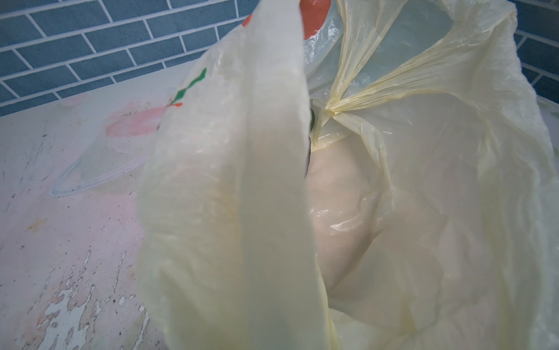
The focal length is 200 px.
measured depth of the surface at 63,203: 28.8 centimeters
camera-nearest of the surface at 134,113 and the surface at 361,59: the surface at 361,59
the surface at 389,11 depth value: 12.3 centimeters
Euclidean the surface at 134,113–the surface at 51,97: 24.6 centimeters
